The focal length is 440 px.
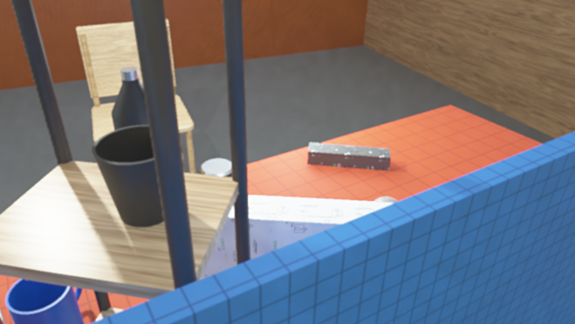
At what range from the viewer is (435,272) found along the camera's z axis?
1.130 feet

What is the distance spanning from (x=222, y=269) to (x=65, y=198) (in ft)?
0.844

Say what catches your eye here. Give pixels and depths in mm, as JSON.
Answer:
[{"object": "cup", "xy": [130, 177], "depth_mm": 391}, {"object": "mug", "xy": [46, 318], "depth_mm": 573}, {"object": "box", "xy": [349, 156], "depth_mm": 1065}]

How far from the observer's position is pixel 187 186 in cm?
49.7

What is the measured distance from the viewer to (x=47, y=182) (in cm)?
49.9

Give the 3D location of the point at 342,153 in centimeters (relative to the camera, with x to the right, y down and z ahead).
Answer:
(13.1, -2.1, 106.7)

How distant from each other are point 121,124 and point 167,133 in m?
0.535

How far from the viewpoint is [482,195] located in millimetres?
328

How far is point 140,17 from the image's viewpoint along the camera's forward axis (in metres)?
0.240

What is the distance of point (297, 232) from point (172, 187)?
328mm

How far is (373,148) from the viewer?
108.8cm

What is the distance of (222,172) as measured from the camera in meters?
0.823

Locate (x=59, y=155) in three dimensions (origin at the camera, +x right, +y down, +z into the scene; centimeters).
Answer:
(-28.1, -0.8, 52.8)

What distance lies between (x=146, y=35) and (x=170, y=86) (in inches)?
1.34

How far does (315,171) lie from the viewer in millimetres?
1064
